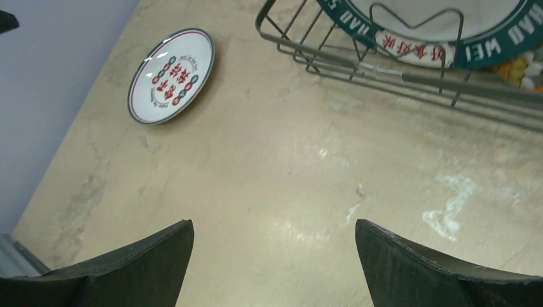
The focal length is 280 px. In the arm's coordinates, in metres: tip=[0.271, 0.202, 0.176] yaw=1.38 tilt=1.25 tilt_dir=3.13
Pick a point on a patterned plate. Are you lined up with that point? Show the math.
Patterned plate: pixel (502, 29)
Going straight down, the gripper lands at: (348, 257)
Gap right in the image ≈ 0.162 m
Gap up in the image ≈ 0.152 m
Image right, in the arm's axes = (cos(yaw), sin(yaw)) = (cos(1.38), sin(1.38)) = (0.190, 0.982)
Image up, in the arm's axes = (-sin(yaw), cos(yaw)) = (-0.982, 0.190)
Move = gap right × image right + gap up × image up = 0.162 × (0.190, 0.982) + 0.152 × (-0.982, 0.190) = (-0.118, 0.188) m
New position = tip + move = (0.271, 0.202) + (-0.118, 0.188) = (0.153, 0.390) m
Distance to move = √((-0.118)² + 0.188²) = 0.222 m
Lined up (within 0.02 m)? 0.222 ≥ 0.02, so no
